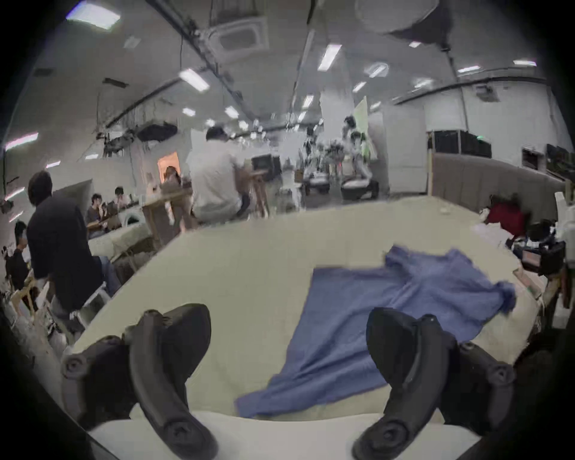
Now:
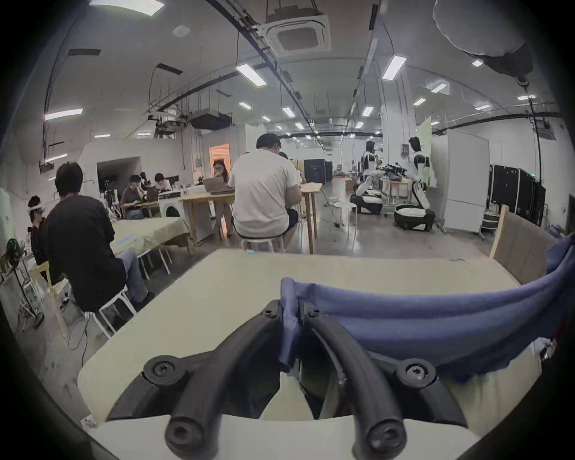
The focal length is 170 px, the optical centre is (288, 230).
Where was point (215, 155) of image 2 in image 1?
[164, 166]
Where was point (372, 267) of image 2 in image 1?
[314, 215]
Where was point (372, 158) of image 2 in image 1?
[313, 142]
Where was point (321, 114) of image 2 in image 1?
[264, 111]
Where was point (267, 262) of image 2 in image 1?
[226, 229]
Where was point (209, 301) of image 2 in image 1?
[182, 262]
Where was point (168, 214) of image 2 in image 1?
[130, 224]
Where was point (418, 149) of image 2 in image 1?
[353, 126]
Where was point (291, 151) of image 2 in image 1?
[238, 151]
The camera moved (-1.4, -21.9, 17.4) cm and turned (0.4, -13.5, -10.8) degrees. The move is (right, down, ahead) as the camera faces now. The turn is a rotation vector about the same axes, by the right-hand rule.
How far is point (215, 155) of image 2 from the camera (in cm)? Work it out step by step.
In image 1: (164, 166)
Lens distortion: too large to triangulate
Estimated depth ≈ 652.7 cm
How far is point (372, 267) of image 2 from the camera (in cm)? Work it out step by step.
In image 1: (314, 215)
Lens distortion: too large to triangulate
Estimated depth ≈ 77.6 cm
